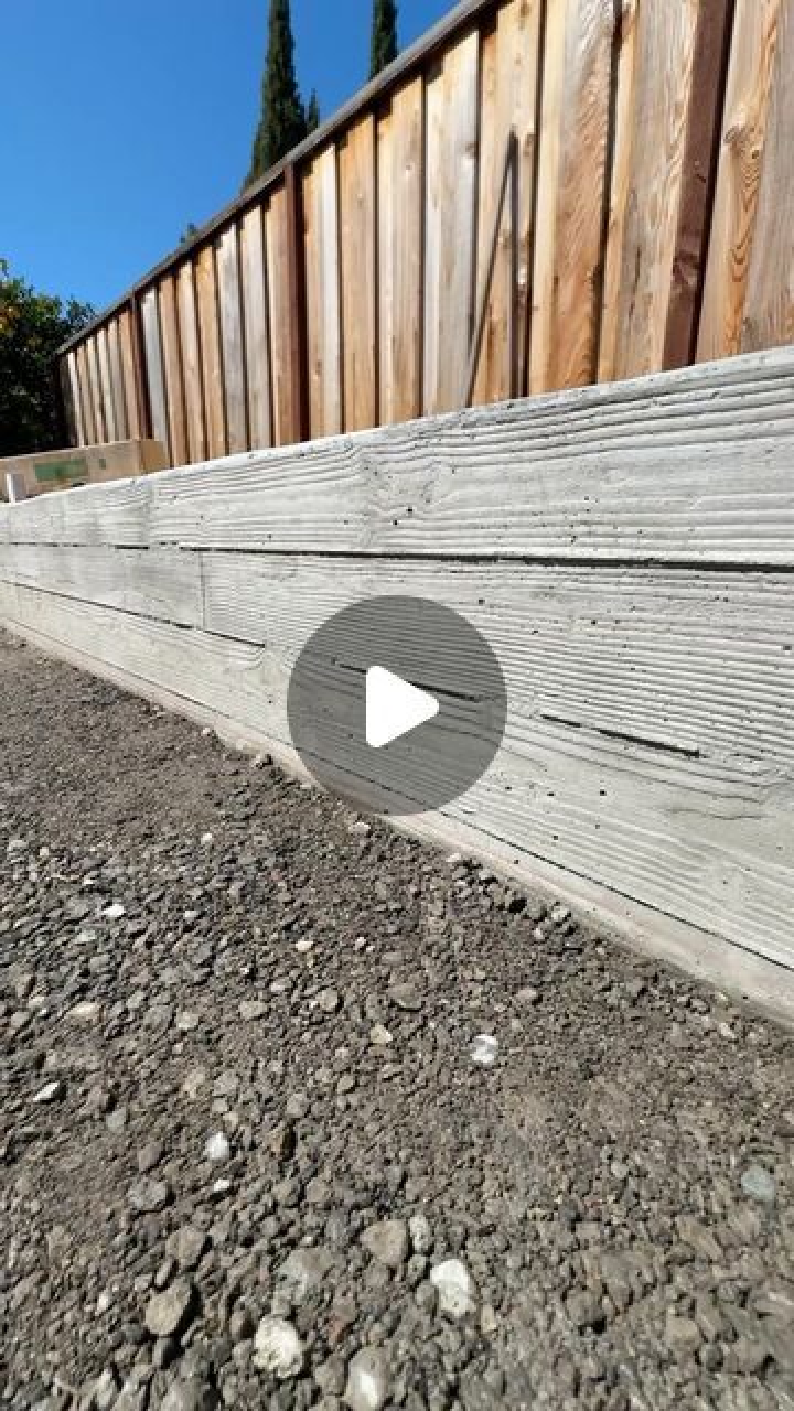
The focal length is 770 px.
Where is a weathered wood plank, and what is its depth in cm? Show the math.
Position in the image: (451, 225)
Endpoints: (442, 411), (468, 36)
Size in the image = √((468 - 442)² + (411 - 36)²) = 376 px
Real size ≈ 150.0 cm
Distance = focal length · real size / size in the image = 770 · 150.0 / 376 = 307.2 cm
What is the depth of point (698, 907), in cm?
229.7
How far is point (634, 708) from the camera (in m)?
2.345
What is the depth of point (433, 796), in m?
3.015
